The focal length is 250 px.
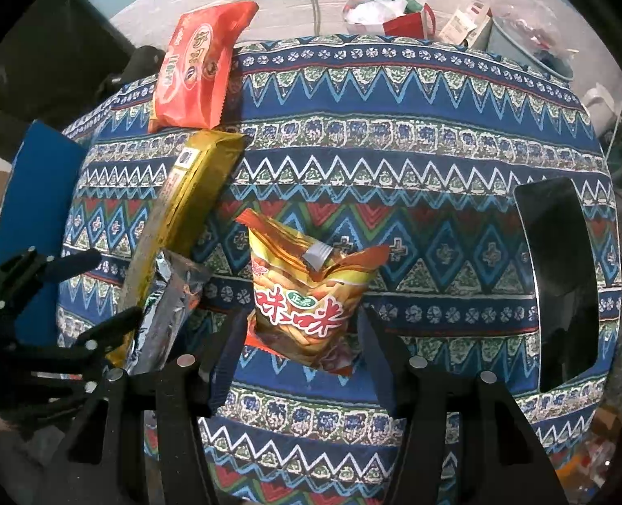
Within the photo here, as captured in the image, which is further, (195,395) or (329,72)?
(329,72)

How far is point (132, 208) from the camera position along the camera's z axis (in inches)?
7.67

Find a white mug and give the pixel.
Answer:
(600, 107)

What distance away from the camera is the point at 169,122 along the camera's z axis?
0.18 m

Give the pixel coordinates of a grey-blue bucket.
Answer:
(528, 47)

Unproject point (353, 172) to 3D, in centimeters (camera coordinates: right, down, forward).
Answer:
(3.0, -5.6, 16.8)

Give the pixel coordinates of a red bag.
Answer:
[409,23]

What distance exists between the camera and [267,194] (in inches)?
7.06

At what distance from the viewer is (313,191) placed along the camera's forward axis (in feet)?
0.57

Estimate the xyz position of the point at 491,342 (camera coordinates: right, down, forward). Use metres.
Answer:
(0.123, 0.061, 0.130)

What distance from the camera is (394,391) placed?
68 millimetres

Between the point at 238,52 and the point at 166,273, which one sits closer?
the point at 166,273

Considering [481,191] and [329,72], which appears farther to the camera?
[329,72]

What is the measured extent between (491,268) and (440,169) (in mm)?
78

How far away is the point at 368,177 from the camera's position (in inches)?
6.54

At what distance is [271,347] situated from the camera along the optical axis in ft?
0.38

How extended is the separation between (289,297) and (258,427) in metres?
0.11

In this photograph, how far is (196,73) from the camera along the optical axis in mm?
159

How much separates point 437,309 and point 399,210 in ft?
0.23

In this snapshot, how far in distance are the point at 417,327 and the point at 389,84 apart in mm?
180

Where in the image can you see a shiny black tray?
(564,280)

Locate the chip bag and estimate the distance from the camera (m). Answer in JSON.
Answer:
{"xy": [307, 296], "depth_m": 0.104}
